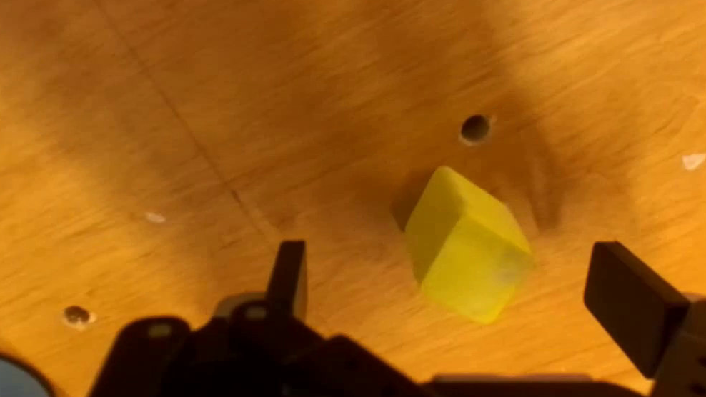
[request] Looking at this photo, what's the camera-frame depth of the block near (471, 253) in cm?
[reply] 13.1
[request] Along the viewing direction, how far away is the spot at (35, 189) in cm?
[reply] 16.6
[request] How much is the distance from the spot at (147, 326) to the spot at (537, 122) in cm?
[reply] 12.4
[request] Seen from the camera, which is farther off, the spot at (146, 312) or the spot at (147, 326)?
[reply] spot at (146, 312)
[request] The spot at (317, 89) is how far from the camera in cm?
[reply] 15.5
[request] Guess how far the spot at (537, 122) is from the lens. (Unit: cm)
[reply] 16.2
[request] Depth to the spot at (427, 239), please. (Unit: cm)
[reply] 14.5
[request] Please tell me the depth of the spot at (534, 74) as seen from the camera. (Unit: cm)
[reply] 15.6
